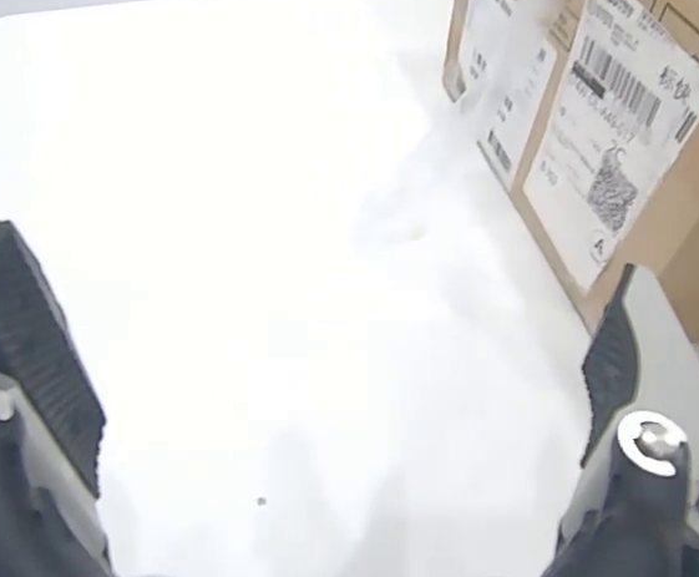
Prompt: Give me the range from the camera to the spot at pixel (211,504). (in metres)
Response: Around 0.25 metres.

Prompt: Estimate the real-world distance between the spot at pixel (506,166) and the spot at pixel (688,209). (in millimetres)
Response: Around 134 millimetres.

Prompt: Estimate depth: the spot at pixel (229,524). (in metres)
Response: Around 0.24 metres.

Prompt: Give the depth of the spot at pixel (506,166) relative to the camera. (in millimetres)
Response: Around 352 millimetres.

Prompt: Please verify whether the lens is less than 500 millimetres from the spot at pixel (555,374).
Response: Yep.

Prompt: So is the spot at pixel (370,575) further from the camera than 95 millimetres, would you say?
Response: Yep.

